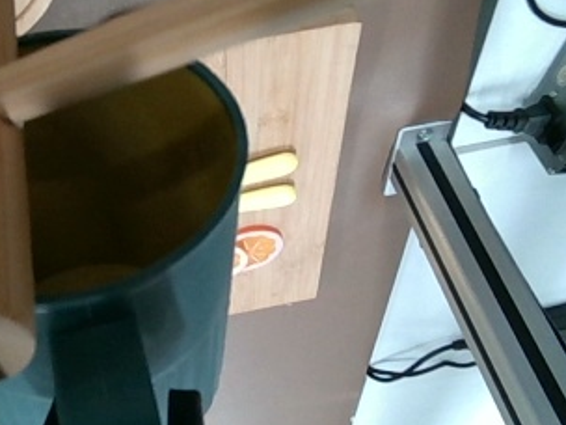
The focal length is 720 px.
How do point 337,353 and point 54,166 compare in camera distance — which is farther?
point 337,353

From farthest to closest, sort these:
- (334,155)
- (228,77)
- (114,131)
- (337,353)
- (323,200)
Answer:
1. (337,353)
2. (323,200)
3. (334,155)
4. (228,77)
5. (114,131)

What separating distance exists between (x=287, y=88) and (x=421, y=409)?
2.471 ft

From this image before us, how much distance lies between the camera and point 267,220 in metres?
0.580

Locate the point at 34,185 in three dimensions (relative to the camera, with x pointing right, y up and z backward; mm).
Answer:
(-72, 8, -202)

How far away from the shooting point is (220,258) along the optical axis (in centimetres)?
15.2

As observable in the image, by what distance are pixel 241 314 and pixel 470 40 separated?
1.150ft

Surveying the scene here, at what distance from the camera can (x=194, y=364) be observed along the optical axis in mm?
163

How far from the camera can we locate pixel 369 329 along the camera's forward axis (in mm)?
828

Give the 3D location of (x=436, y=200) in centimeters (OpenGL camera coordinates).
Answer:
(10.7, 0.9, -53.6)

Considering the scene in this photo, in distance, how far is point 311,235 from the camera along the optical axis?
2.025ft

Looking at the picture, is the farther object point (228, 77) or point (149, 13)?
point (228, 77)

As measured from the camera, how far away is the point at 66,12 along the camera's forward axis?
0.392 m

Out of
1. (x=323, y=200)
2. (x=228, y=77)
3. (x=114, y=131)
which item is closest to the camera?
(x=114, y=131)

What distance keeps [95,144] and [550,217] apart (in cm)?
63.0

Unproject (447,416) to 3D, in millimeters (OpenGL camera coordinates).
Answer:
(247, -311, -1164)

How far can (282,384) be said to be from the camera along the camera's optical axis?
0.893 meters

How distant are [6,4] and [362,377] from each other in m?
0.859

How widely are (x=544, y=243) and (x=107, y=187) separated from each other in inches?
26.21

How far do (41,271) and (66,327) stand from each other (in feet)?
0.321

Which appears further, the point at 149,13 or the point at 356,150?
the point at 356,150

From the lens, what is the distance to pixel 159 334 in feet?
0.478

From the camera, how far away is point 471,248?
0.511m
